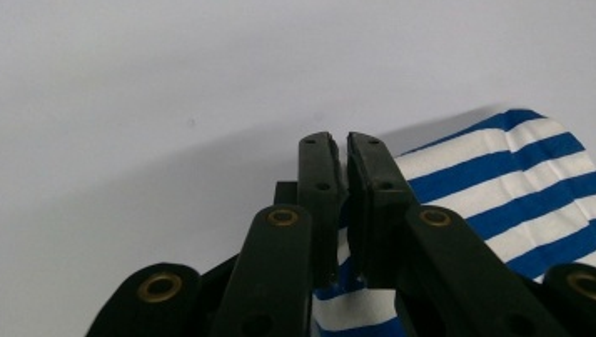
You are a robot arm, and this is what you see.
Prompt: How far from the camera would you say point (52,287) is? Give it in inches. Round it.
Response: 5 inches.

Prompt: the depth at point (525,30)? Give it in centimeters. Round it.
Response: 19 centimeters.

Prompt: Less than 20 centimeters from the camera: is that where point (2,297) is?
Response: Yes.

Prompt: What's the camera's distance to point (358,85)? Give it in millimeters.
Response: 163 millimeters.

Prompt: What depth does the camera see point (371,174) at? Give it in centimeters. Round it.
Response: 9 centimeters.

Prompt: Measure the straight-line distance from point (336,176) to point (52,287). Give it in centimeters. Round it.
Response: 11 centimeters.

